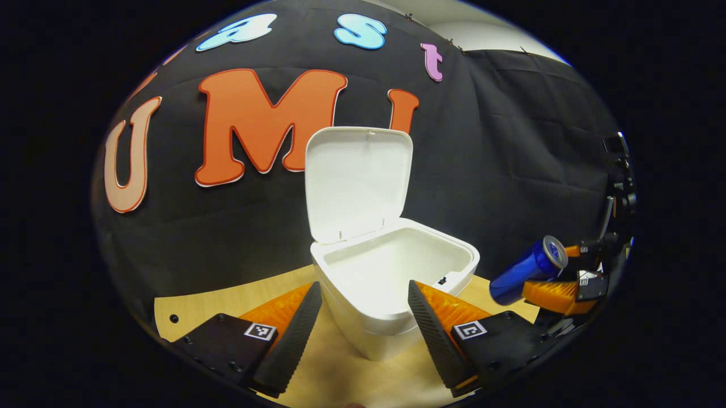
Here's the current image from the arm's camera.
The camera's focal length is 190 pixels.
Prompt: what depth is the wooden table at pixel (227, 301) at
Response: Approx. 36.0 cm.

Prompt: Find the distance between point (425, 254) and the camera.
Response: Approx. 31.4 cm.

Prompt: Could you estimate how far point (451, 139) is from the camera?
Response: Approx. 67.8 cm.

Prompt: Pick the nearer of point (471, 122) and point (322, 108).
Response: Point (322, 108).

